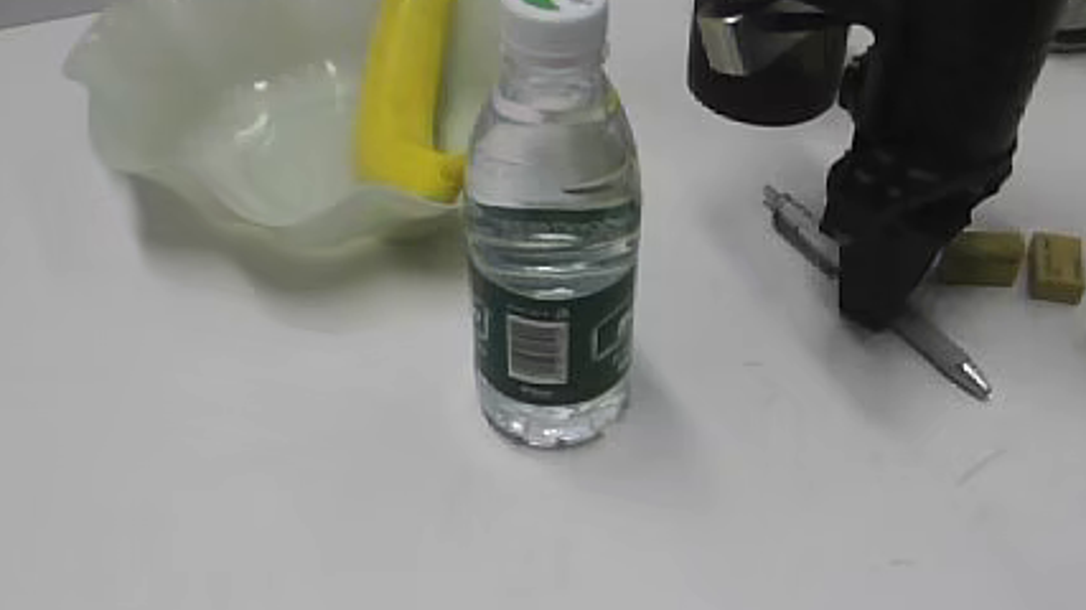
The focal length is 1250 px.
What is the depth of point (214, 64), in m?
0.589
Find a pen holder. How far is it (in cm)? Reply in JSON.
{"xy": [804, 67], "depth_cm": 60.1}
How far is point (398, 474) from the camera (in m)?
0.455
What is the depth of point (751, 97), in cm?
60.9
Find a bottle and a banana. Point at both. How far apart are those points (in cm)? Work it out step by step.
Bottle: at (550, 194), depth ≈ 38.5 cm
Banana: at (398, 156), depth ≈ 51.6 cm
Gap across the image ≈ 8.3 cm
Depth gap = 51.6 - 38.5 = 13.1 cm
Distance = sqrt(gap across the image^2 + depth gap^2) = sqrt(8.3^2 + 13.1^2) = 15.5 cm
